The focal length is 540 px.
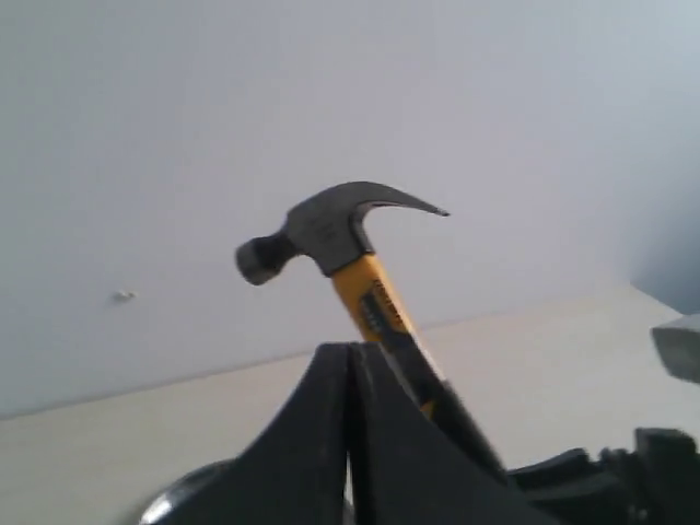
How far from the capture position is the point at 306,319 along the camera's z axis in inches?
28.04

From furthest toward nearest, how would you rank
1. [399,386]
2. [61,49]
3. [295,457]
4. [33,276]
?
[33,276] → [61,49] → [399,386] → [295,457]

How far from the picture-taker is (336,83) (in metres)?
0.575

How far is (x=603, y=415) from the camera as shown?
689 millimetres

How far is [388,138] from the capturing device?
25.06 inches

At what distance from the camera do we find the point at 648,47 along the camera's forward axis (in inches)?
29.51

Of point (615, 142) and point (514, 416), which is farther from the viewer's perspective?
point (615, 142)

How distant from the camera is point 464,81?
0.645 metres

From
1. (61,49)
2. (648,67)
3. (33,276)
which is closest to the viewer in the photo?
(61,49)

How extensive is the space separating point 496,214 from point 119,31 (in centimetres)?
53.4

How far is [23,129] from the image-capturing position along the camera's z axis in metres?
0.471

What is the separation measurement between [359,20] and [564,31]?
0.286m

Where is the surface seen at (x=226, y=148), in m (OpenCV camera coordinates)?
(-0.125, -0.093, 0.557)

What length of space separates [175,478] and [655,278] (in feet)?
3.115

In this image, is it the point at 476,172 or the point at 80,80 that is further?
the point at 476,172

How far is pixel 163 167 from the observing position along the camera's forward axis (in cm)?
53.9

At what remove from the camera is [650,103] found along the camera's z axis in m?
0.803

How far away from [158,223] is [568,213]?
0.614 meters

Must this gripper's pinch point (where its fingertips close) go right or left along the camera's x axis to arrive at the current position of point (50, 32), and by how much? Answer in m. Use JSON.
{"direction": "left", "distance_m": 0.245}

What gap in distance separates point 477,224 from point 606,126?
0.237 m

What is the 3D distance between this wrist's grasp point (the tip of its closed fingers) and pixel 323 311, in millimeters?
603

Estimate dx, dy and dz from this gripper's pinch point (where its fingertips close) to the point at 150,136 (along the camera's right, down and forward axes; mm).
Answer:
(-191, -130, 399)

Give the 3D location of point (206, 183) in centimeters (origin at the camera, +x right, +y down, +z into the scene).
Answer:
(-14.9, -5.8, 56.5)

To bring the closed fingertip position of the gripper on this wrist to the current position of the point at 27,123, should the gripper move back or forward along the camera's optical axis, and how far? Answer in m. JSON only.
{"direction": "forward", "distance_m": 0.350}

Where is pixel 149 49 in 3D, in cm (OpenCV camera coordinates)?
(-17.7, -16.8, 48.4)

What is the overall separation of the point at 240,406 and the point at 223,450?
6.8 cm
